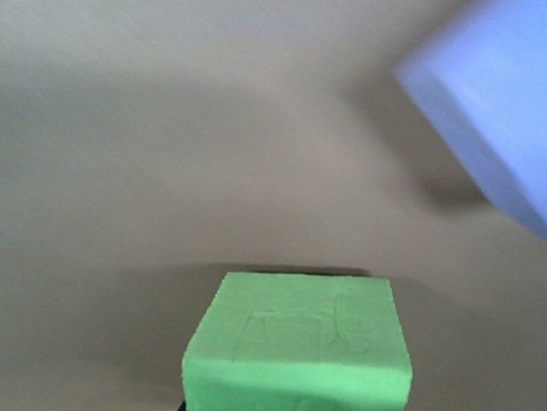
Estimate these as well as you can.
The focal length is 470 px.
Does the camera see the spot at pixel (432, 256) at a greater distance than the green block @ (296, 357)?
yes

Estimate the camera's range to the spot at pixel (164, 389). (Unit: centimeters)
20.6 centimeters

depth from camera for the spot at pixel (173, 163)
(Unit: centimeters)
18.3 centimeters

